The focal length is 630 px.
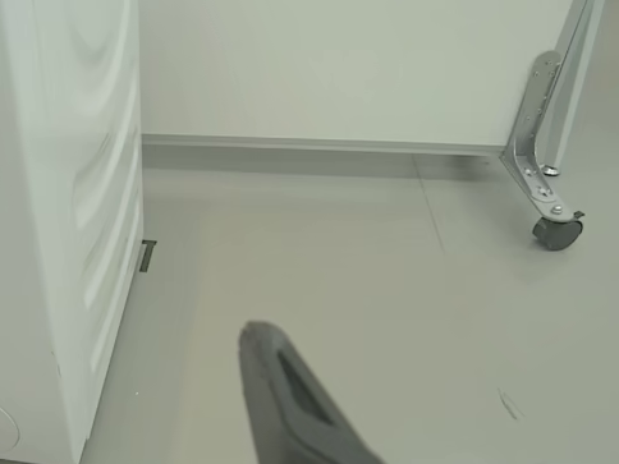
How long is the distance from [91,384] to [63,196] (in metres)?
0.246

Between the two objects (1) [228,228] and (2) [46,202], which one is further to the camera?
(1) [228,228]

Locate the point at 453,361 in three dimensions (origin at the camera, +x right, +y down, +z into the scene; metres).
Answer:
(0.166, 0.158, 0.840)

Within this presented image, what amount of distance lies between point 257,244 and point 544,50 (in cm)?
50.4

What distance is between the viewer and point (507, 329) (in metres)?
0.903

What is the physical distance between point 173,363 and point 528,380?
0.413m

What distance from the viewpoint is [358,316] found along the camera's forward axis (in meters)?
0.878

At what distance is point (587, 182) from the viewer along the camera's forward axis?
4.057 ft

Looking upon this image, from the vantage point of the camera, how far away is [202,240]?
96.5 cm

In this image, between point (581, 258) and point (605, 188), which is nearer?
point (581, 258)

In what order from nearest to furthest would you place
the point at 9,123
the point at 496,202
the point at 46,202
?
the point at 9,123 → the point at 46,202 → the point at 496,202

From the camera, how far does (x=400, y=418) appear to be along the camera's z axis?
0.751 m

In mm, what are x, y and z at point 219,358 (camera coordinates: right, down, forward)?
(-108, 157, 779)

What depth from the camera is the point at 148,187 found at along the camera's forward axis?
1.069m

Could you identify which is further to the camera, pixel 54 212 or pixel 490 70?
pixel 490 70

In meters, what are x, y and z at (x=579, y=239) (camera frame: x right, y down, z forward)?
(0.384, 0.015, 1.088)

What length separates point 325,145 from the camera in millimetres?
1119

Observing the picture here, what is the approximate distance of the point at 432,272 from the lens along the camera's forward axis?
979 mm

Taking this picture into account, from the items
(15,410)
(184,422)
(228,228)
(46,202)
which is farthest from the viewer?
(228,228)

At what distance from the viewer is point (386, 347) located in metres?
0.841

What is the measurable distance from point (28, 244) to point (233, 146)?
70.2 cm

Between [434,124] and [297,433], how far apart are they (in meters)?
1.066

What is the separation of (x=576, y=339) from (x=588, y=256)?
193mm
